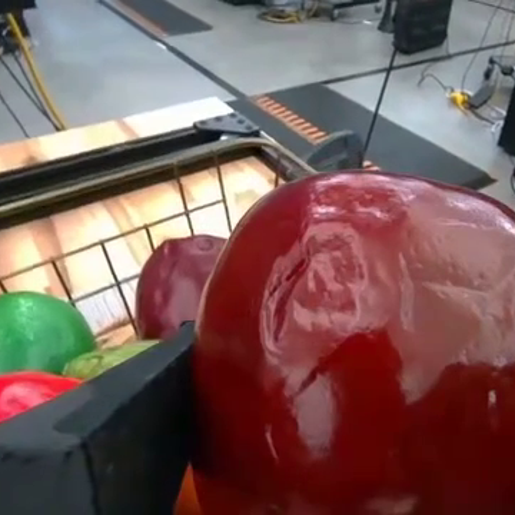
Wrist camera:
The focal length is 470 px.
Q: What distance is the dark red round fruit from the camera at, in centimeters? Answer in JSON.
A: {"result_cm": 6.8}
